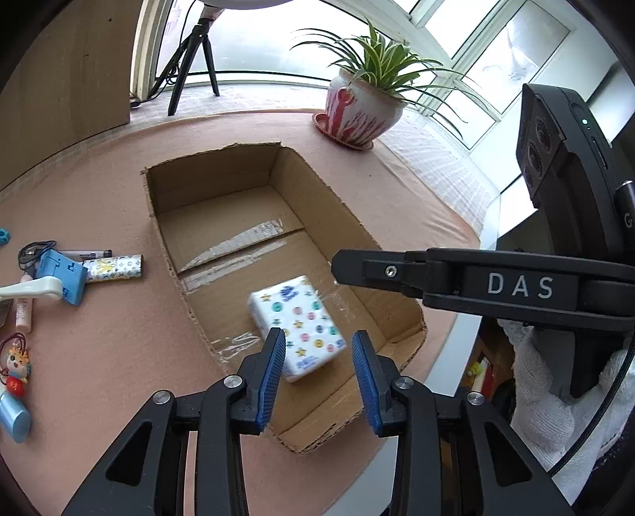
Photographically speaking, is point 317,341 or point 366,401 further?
point 317,341

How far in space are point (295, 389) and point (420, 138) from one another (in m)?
0.98

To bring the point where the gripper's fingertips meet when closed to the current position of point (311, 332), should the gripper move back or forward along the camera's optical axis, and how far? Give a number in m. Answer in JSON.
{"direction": "forward", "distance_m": 0.056}

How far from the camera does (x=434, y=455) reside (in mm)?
43

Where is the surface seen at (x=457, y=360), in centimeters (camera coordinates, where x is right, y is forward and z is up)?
(20.1, 29.9, -13.0)

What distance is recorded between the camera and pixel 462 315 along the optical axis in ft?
1.15

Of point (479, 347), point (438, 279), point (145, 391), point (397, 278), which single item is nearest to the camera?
point (438, 279)

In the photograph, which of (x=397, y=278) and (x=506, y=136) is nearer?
(x=397, y=278)

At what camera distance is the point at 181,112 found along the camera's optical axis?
1.073ft

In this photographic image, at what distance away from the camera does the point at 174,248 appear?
204 mm

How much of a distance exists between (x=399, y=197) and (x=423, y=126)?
0.92m

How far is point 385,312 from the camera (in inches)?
9.61

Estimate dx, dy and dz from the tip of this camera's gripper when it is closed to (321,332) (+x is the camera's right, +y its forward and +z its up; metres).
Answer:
(0.002, 0.060, -0.014)

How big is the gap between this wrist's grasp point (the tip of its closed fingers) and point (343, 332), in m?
0.11

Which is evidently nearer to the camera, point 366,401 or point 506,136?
point 366,401

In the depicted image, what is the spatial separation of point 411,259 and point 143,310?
208 mm

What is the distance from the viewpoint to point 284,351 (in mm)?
114

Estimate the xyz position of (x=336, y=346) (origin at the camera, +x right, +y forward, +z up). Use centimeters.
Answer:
(1.4, 18.8, -6.0)

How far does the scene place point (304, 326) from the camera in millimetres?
187

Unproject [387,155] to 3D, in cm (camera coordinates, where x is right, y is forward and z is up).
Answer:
(16.7, 52.9, 27.9)

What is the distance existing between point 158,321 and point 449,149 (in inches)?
52.59

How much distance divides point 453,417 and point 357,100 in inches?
18.16

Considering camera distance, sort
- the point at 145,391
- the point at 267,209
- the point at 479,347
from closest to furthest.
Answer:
the point at 145,391 → the point at 267,209 → the point at 479,347

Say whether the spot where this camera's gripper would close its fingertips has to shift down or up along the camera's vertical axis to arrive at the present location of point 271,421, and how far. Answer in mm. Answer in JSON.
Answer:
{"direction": "down", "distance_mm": 85}

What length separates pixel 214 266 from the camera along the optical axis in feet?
0.71

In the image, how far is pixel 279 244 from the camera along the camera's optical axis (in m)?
0.26

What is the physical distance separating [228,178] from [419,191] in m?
0.42
